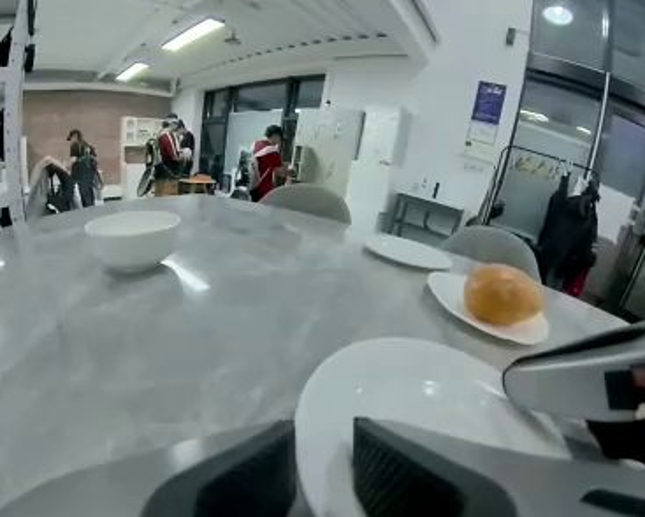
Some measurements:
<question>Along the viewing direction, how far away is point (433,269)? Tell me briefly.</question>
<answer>Roughly 1.3 feet from the viewpoint.</answer>
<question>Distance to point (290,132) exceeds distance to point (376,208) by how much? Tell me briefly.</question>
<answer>4.7 feet behind.</answer>
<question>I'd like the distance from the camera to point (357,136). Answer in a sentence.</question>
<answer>I'd estimate 9.7 feet.</answer>
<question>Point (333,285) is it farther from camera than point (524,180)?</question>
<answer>No.</answer>
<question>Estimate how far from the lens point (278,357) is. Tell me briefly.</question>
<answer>Depth: 0.5 feet.</answer>
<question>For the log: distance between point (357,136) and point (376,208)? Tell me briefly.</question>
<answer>Straight line: 2.9 feet.</answer>
